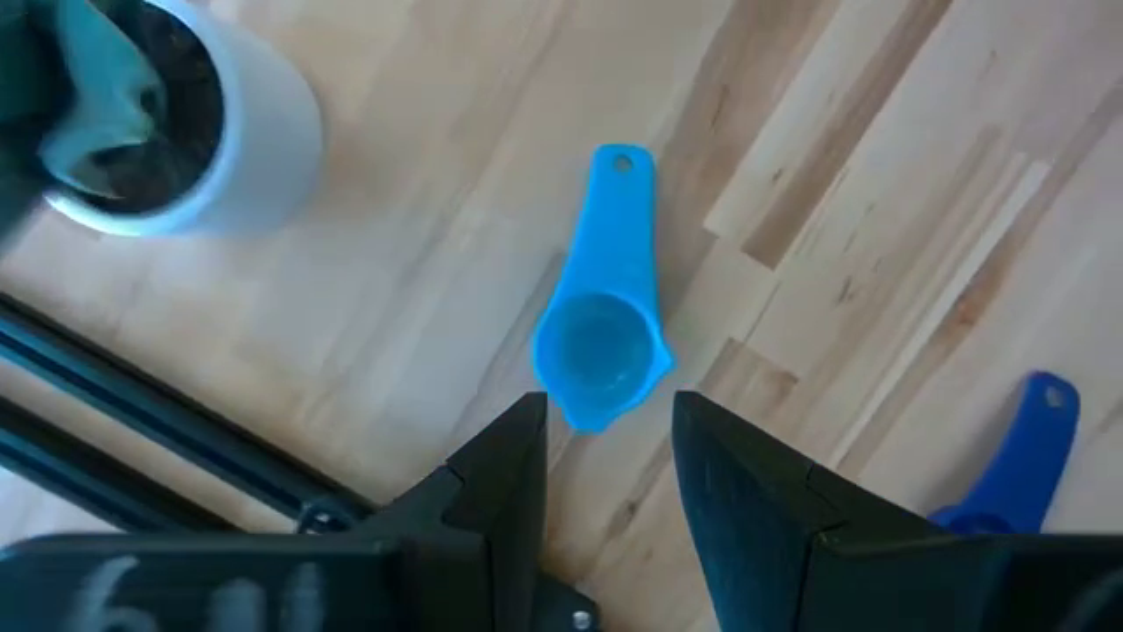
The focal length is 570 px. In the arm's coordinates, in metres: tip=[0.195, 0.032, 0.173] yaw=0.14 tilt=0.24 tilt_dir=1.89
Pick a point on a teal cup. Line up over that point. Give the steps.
Teal cup: at (599, 343)
Where the gripper would land: (602, 322)
Error right in the image ≈ -0.001 m
Error up in the image ≈ -0.010 m
Image right, in the arm's axes = (cos(yaw), sin(yaw)) = (cos(0.14), sin(0.14)) = (0.990, 0.140)
Image up, in the arm's axes = (-sin(yaw), cos(yaw)) = (-0.140, 0.990)
Move = error right × image right + error up × image up = -0.001 × (0.990, 0.140) + (-0.010) × (-0.140, 0.990) = (0.000, -0.010) m
New position = tip + move = (0.195, 0.032) + (0.000, -0.010) = (0.195, 0.022) m
Distance to move = √(0.000² + (-0.010)²) = 0.010 m
Lined up already (within 0.02 m)? 0.010 < 0.02, so yes
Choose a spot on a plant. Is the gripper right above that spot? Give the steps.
Plant: at (176, 106)
Where the gripper would land: (602, 322)
Error right in the image ≈ -0.167 m
Error up in the image ≈ 0.091 m
Image right, in the arm's axes = (cos(yaw), sin(yaw)) = (cos(0.14), sin(0.14)) = (0.990, 0.140)
Image up, in the arm's axes = (-sin(yaw), cos(yaw)) = (-0.140, 0.990)
Move = error right × image right + error up × image up = -0.167 × (0.990, 0.140) + 0.091 × (-0.140, 0.990) = (-0.178, 0.067) m
New position = tip + move = (0.195, 0.032) + (-0.178, 0.067) = (0.017, 0.099) m
Distance to move = √((-0.178)² + 0.067²) = 0.190 m
Lined up (within 0.02 m)? 0.190 ≥ 0.02, so no
